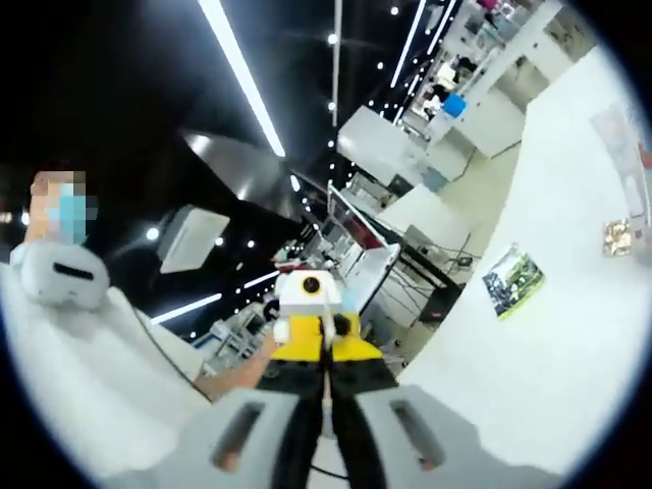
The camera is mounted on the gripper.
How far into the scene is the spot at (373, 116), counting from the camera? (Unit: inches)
161.5 inches
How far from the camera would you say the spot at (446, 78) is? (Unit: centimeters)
351.2 centimeters
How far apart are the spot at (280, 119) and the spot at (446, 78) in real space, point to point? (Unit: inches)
171.7 inches
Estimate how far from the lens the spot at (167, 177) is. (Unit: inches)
69.4 inches
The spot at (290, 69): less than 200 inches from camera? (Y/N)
Y
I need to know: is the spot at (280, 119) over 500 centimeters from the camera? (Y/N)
N
